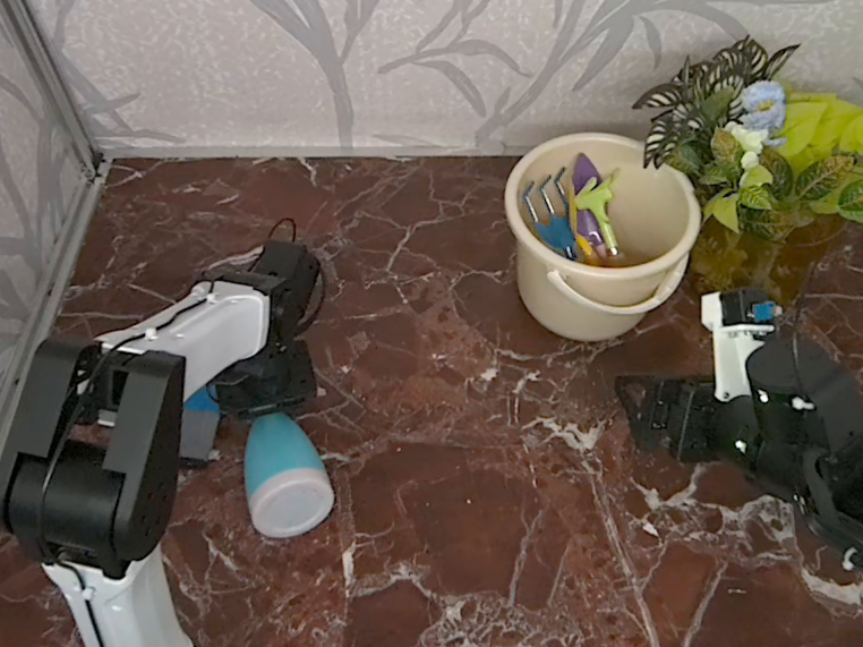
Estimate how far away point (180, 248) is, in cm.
112.7
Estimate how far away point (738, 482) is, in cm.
92.3
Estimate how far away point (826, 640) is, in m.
0.814
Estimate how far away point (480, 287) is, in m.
1.075
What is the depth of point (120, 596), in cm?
54.1
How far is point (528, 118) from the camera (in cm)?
123.6
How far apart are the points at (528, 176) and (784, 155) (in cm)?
28.7
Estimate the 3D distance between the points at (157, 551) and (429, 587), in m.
0.391
